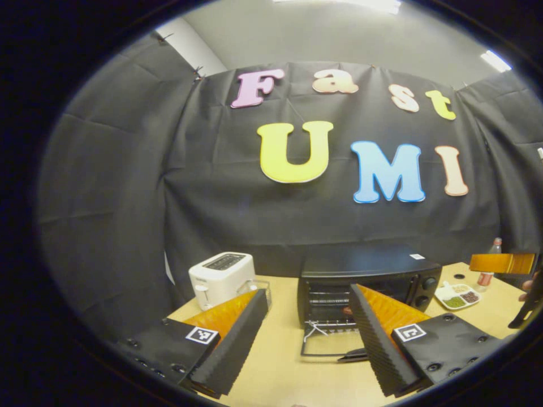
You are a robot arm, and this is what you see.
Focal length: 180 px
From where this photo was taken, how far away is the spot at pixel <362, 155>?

Somewhere near 74.0 centimetres.

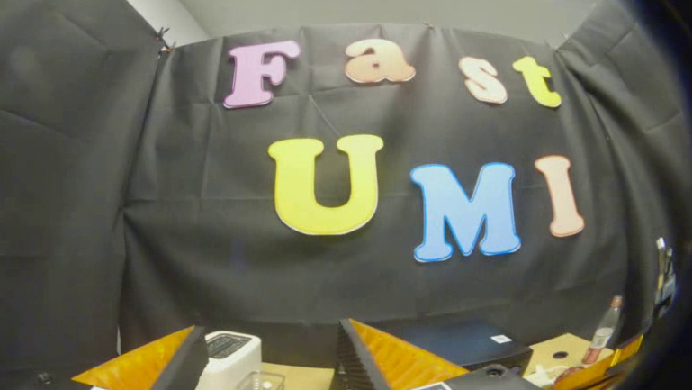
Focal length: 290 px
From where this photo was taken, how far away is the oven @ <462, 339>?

Somewhere near 74.1 centimetres.

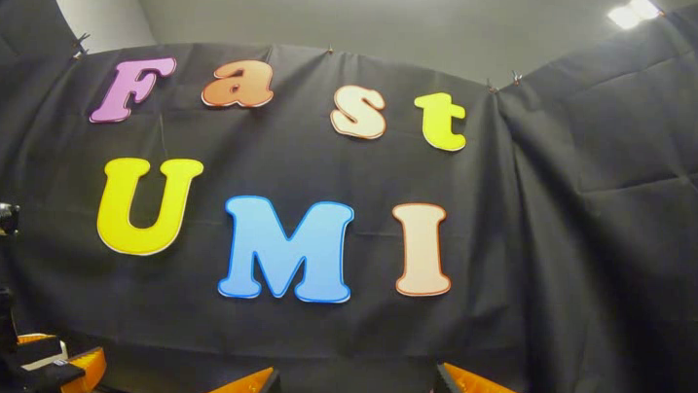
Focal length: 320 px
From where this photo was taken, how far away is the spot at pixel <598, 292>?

Somewhere near 60.5 centimetres.

